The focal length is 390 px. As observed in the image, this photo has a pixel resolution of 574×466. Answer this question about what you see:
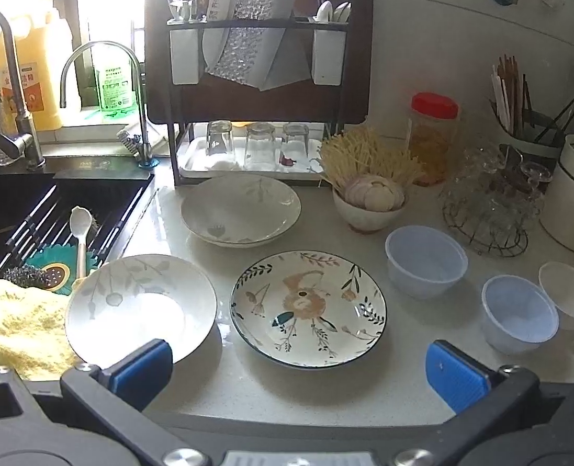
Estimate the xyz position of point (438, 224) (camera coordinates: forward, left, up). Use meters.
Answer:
(0.647, -0.262, 0.017)

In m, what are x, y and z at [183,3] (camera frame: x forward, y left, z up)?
(0.499, 0.156, 0.342)

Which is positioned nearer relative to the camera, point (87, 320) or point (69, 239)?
point (87, 320)

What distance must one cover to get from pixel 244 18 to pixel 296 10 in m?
0.083

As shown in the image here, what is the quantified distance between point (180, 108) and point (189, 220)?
0.247m

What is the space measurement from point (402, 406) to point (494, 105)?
60.6 cm

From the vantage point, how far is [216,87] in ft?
2.188

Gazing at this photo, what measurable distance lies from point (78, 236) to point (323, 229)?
0.450m

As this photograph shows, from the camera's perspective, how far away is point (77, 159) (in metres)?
0.784

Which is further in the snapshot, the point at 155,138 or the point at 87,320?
the point at 155,138

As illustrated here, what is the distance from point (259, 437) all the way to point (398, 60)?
0.686 m

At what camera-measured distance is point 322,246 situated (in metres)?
0.586

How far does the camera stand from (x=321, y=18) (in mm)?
540

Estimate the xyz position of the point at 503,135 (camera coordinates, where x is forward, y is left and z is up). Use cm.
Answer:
(66.5, -41.8, 19.5)

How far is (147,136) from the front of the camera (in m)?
0.723

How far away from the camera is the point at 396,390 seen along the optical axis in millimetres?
397

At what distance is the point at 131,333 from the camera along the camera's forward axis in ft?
1.433

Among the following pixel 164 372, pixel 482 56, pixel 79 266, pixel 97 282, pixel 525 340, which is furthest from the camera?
pixel 482 56

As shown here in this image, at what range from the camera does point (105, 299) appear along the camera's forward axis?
0.460m

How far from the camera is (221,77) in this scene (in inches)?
25.80

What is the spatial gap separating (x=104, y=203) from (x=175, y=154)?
0.212 m

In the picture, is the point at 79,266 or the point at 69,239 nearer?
the point at 79,266

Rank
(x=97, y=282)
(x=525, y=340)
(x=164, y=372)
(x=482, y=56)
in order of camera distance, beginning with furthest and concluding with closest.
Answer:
(x=482, y=56) > (x=97, y=282) > (x=525, y=340) > (x=164, y=372)
